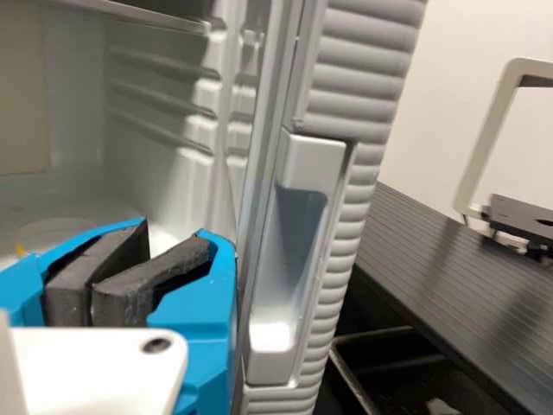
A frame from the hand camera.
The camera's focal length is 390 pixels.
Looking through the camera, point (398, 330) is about 46.8 centimetres away.
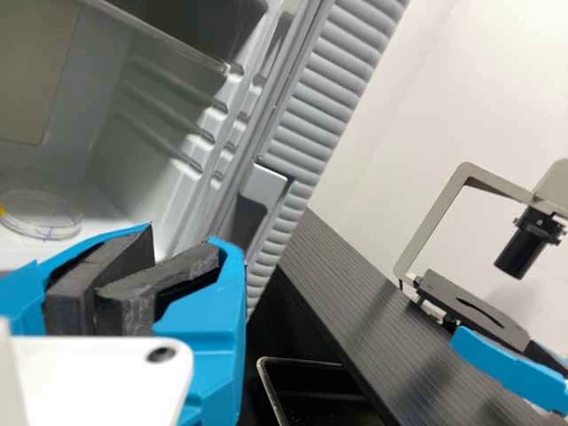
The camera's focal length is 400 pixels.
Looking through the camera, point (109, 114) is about 33.3 centimetres away.
